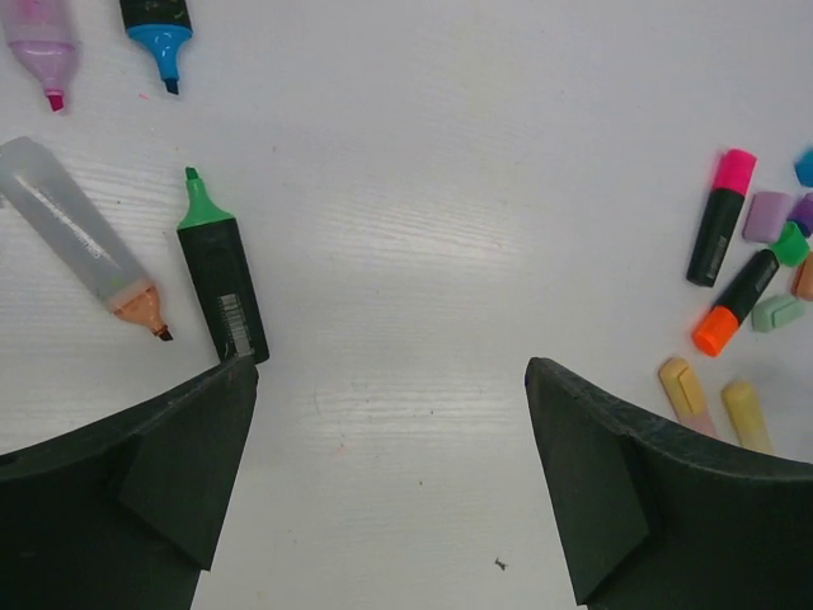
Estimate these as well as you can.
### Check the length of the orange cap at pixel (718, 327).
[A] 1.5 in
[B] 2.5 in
[A] 1.5 in

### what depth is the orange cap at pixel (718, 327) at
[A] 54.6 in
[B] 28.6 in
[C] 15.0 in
[C] 15.0 in

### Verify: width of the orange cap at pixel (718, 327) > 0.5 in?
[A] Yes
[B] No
[A] Yes

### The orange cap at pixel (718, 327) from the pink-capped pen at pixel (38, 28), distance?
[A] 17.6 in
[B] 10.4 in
[A] 17.6 in

